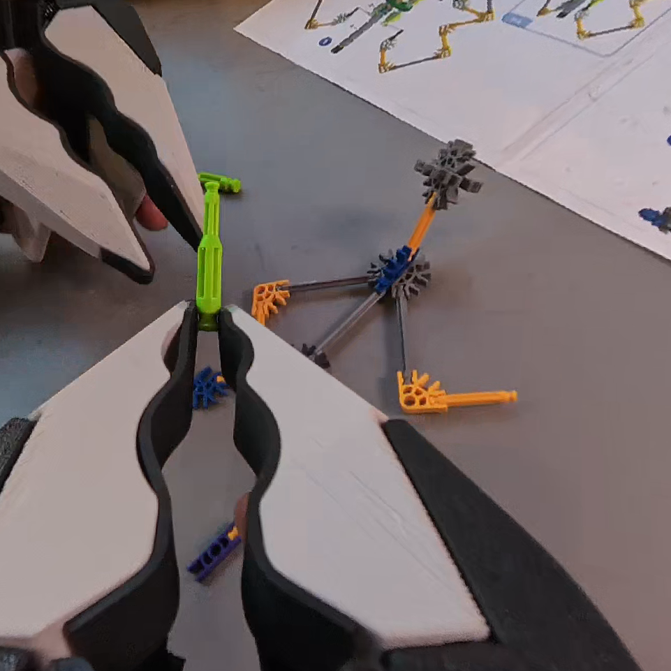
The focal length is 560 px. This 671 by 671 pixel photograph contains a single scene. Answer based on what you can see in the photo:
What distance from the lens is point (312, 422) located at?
0.316ft

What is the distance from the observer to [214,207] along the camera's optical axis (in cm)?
13.9

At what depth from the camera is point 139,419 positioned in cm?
8.9

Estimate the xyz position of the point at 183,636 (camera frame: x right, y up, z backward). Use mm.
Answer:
(-50, -97, -165)

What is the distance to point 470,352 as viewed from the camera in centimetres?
20.7

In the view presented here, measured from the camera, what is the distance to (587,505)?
0.177 meters

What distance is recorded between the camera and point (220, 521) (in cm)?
18.4

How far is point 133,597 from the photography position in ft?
0.204

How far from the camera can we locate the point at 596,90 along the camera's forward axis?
10.32 inches

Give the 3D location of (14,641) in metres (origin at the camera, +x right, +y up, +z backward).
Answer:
(-0.036, -0.035, -0.054)

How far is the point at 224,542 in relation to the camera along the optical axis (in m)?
0.178
